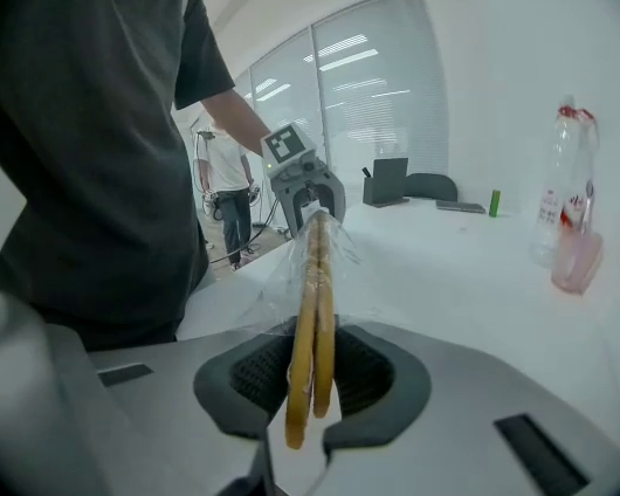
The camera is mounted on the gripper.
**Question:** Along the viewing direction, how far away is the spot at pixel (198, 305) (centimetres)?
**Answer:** 26.6

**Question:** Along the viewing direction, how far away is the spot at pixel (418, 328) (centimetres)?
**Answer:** 18.0

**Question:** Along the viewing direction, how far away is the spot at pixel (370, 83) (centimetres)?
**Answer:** 102.8

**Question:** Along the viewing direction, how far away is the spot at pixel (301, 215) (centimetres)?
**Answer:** 29.6

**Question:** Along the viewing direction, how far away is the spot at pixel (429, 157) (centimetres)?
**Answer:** 104.7

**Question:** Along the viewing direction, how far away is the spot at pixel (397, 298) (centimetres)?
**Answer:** 22.8

